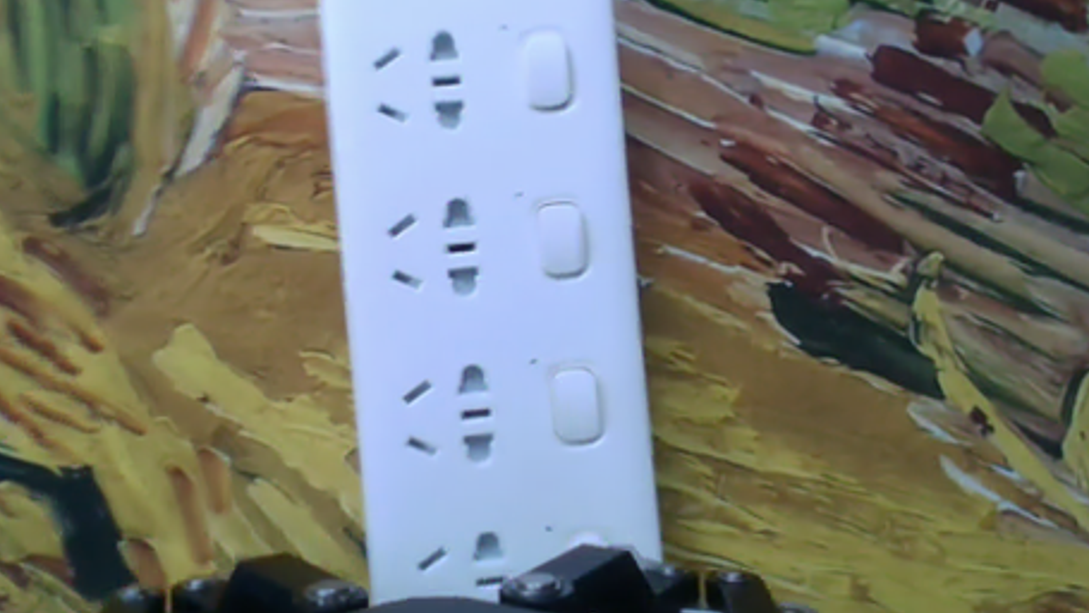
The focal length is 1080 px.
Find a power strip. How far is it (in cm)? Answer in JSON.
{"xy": [470, 29], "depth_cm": 26.4}
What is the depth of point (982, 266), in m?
0.295
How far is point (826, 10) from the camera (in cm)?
29.4
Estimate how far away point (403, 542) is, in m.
0.263
